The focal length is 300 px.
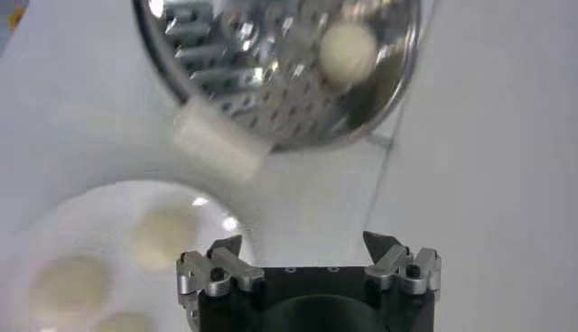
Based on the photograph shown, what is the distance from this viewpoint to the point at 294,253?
0.518 m

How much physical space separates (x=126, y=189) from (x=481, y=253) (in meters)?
0.760

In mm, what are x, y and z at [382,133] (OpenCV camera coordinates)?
(183, -75, 596)

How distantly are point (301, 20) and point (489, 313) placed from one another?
818 millimetres

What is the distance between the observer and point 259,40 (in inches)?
12.79

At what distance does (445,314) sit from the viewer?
665 mm

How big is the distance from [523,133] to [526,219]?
0.741ft

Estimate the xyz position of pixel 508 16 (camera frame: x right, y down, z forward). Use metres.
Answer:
(0.480, -0.341, 0.649)

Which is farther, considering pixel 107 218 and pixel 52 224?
pixel 107 218

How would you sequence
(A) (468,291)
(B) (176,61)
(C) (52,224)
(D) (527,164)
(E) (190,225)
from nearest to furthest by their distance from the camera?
(B) (176,61) → (C) (52,224) → (E) (190,225) → (A) (468,291) → (D) (527,164)

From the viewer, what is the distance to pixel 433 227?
2.097ft

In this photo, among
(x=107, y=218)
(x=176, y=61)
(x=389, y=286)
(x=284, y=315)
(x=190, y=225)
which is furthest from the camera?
(x=190, y=225)

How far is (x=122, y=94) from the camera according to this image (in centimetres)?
39.7

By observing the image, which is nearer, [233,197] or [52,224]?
[52,224]

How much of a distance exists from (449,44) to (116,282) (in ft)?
2.418

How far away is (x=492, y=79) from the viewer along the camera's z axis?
0.672 metres

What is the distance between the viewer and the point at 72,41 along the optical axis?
0.372 m

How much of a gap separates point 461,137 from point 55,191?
0.739 m

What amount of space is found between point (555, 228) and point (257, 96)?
98.9 cm

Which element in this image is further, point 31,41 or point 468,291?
point 468,291

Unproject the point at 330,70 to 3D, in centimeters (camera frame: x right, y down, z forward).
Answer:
(4.6, -11.8, 35.0)

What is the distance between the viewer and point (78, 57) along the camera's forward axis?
1.228 feet

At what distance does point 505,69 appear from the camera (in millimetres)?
684
